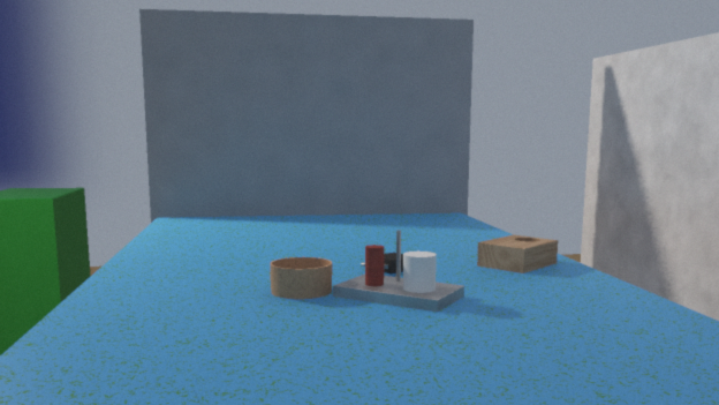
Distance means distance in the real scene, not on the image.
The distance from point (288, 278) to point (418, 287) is 125 mm.
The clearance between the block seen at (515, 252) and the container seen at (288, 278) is 208 mm.
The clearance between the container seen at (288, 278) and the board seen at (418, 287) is 7 mm.
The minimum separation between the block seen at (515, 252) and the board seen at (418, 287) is 136 mm.
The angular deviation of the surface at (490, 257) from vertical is 0°.
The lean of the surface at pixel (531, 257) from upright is 0°.
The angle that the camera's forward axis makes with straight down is 84°.
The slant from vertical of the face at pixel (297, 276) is 0°.
